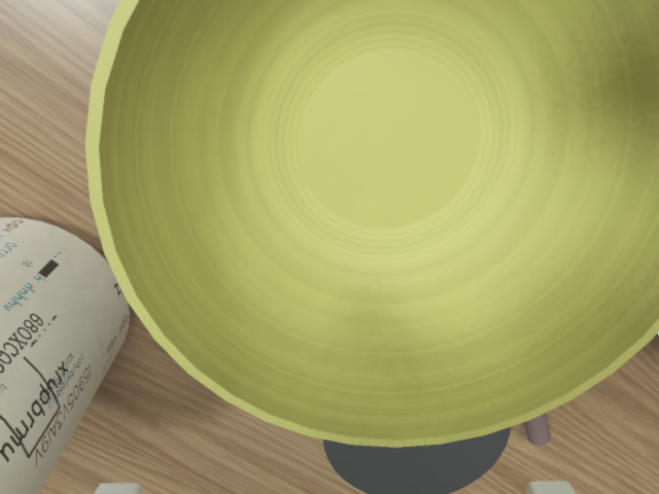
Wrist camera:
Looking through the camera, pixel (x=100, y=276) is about 19 centimetres away.
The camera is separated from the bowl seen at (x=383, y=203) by 19 centimetres.
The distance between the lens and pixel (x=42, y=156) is 19 centimetres.
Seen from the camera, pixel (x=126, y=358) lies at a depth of 22 centimetres.
